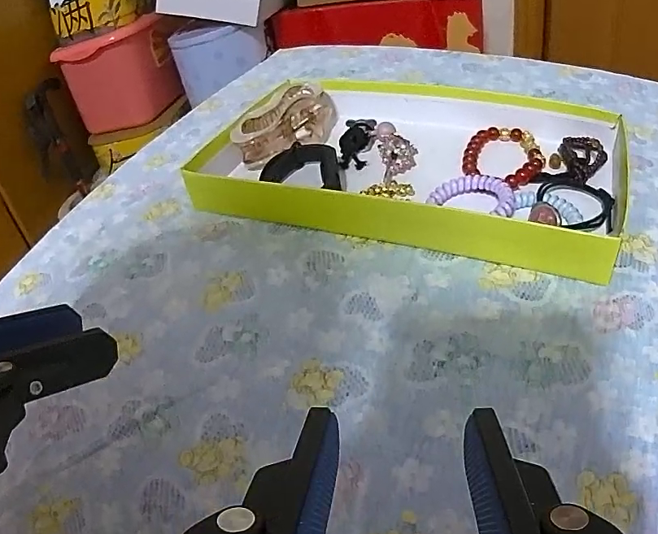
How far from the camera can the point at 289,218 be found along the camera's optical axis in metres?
0.31

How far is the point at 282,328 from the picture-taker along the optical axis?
25.2 centimetres

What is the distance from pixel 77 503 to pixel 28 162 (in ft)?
2.83

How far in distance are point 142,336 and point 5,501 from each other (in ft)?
0.40

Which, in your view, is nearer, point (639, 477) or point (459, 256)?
point (639, 477)

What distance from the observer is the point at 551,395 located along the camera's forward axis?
19.6cm

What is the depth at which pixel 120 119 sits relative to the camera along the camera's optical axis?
36.74 inches

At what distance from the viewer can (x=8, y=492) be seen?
0.657 feet

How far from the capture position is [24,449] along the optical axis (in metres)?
0.22

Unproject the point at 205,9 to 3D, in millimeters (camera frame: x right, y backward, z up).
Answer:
(-233, -795, 459)

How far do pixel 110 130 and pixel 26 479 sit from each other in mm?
896

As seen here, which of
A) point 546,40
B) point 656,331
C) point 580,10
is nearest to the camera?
point 656,331

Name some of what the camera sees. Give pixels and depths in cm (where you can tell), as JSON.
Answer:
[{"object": "lime-green shallow box", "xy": [402, 223], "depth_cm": 26.9}, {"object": "lilac coil hair tie", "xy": [467, 186]}, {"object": "red bead bracelet", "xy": [503, 152]}, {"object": "black band", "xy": [298, 159]}]

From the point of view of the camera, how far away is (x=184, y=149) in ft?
1.41

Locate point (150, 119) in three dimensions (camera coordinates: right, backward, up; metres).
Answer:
(-0.370, -0.947, 0.301)

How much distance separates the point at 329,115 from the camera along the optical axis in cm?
39.1

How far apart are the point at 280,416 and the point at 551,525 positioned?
0.517 feet

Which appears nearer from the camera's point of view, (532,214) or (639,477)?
(639,477)
